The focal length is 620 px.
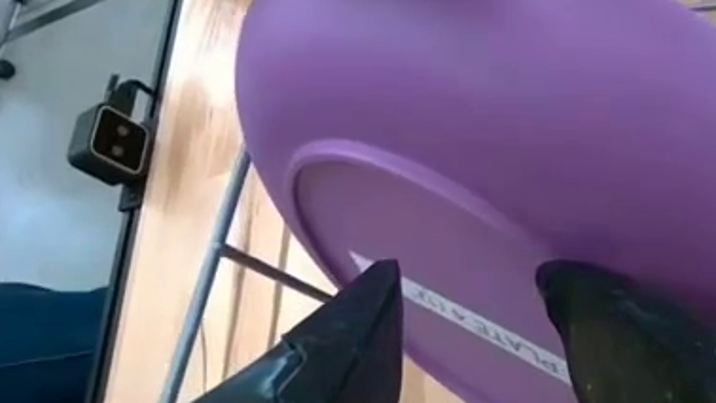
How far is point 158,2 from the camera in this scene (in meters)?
2.37

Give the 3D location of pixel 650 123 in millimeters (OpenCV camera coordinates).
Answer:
(39, -10, 79)

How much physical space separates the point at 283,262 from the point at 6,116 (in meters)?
2.60

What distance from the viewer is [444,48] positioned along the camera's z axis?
0.09m

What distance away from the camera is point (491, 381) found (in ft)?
0.54

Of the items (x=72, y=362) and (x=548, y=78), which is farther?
(x=72, y=362)

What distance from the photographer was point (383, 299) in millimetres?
87

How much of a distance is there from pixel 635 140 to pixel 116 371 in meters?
0.42

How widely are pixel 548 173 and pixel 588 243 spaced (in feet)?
0.04

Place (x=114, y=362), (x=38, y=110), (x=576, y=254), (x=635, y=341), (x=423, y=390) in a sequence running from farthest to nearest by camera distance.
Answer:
(x=38, y=110)
(x=114, y=362)
(x=423, y=390)
(x=576, y=254)
(x=635, y=341)

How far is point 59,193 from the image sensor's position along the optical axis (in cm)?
217.0

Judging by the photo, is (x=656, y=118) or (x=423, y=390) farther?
(x=423, y=390)

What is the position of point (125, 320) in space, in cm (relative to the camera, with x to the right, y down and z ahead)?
(-15.8, 8.2, 44.9)

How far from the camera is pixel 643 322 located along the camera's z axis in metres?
0.07

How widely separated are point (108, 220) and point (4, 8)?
5.440ft

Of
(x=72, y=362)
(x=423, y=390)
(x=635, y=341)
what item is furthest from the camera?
(x=72, y=362)

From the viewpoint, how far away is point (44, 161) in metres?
2.31

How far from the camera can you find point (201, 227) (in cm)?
44.6

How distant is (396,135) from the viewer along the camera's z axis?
0.10 m

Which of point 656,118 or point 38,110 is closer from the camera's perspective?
point 656,118

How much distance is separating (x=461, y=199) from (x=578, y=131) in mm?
25

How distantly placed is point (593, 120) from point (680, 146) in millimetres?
12

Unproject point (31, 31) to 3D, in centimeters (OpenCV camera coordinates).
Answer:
(-139.1, -73.4, 281.1)
